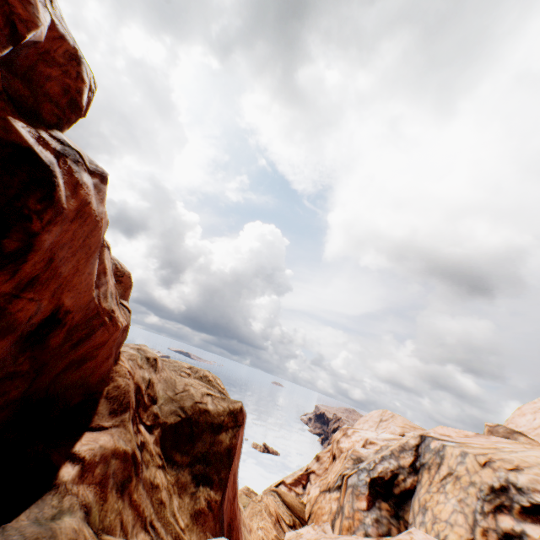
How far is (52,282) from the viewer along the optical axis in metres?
5.32

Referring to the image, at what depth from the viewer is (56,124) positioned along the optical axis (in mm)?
5680

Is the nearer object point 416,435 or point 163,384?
point 163,384

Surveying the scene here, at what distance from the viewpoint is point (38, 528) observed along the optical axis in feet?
13.4

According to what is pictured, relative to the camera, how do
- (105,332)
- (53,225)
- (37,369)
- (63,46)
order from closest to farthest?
(53,225) < (63,46) < (37,369) < (105,332)

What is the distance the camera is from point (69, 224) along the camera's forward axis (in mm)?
5023

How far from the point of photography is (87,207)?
18.4 ft

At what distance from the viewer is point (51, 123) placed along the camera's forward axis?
5500 millimetres

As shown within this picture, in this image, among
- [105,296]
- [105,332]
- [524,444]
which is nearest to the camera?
[105,332]

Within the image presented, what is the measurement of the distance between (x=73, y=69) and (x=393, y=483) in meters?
29.6

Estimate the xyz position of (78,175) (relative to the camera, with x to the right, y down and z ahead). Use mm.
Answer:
(-3849, -1886, 5414)

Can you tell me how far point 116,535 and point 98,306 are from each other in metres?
5.16

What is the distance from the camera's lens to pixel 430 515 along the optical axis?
57.0ft

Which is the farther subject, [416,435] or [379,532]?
[416,435]

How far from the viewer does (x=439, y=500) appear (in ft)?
57.5

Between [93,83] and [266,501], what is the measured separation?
3163cm

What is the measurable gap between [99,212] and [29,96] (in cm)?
232

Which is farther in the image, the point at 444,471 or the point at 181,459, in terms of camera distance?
the point at 444,471

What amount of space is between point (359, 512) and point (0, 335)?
2549 centimetres

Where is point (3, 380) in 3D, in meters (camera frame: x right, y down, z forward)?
(-5.38, 2.23, 5.46)

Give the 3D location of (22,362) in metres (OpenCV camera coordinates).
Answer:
(-5.18, 1.93, 5.64)

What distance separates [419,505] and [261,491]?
6145 cm

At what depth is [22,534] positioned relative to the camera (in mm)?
3891
